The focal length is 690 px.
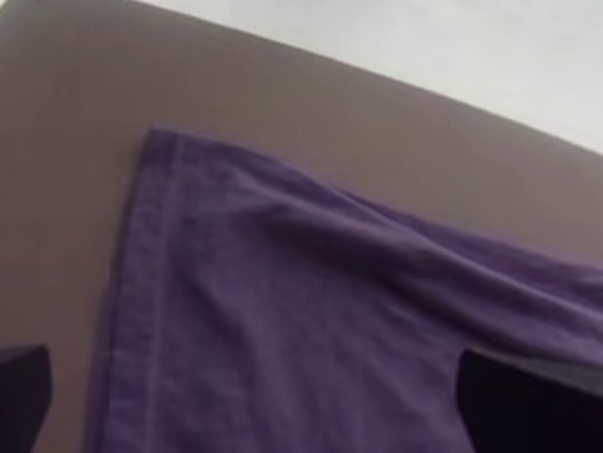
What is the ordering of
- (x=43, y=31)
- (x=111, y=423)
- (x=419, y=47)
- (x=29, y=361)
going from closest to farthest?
(x=29, y=361)
(x=111, y=423)
(x=43, y=31)
(x=419, y=47)

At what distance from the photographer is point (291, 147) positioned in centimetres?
44.7

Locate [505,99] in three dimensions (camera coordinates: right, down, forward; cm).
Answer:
(20.3, -12.3, 65.5)

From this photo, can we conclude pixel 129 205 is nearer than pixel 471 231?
Yes

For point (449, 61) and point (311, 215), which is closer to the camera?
point (311, 215)

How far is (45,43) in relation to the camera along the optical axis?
0.45 metres

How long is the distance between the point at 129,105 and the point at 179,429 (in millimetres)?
218

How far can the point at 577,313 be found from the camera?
1.353ft

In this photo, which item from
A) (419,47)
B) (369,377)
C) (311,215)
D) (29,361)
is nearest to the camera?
(29,361)

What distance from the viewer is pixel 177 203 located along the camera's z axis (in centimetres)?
39.5

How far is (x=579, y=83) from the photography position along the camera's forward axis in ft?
2.05

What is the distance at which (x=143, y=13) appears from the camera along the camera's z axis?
0.49 metres

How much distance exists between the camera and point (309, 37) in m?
0.65

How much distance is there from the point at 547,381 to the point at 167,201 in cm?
33.0

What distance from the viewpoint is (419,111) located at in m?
0.50

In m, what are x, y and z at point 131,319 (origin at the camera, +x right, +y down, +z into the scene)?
(-0.086, 0.048, 0.343)

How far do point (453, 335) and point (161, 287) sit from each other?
16.6 centimetres

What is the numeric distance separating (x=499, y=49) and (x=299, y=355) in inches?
15.55

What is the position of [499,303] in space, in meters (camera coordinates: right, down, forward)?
(0.121, 0.047, 0.407)

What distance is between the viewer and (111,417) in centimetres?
30.9

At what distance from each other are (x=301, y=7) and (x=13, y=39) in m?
0.28

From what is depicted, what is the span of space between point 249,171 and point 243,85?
0.268 feet

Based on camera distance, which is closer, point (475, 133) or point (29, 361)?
point (29, 361)
